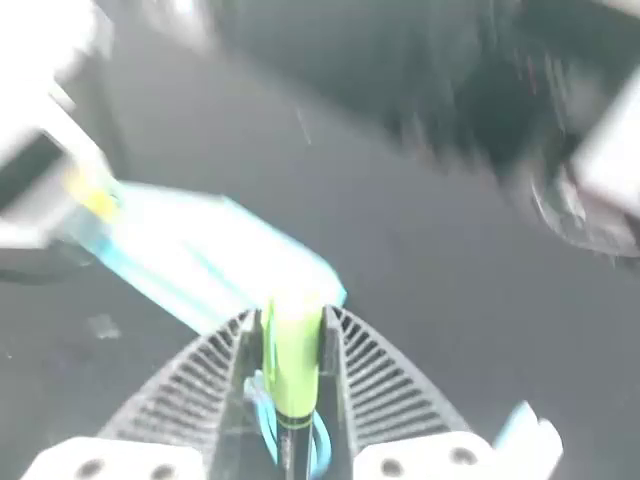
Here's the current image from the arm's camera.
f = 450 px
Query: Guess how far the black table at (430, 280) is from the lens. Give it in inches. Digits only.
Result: 15.7
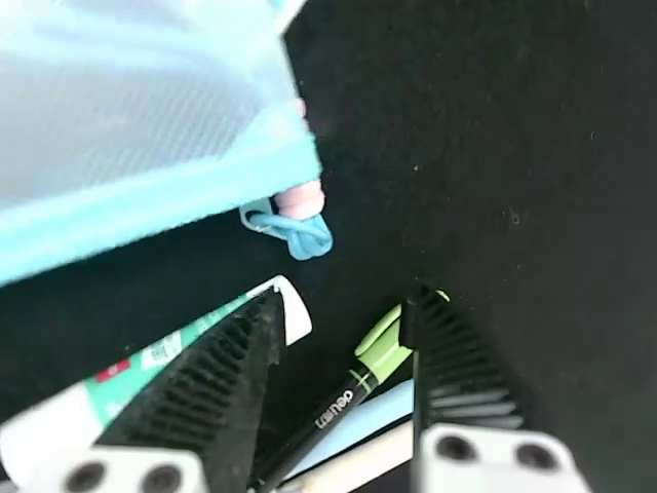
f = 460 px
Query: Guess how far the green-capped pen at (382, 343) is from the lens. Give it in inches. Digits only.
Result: 6.4
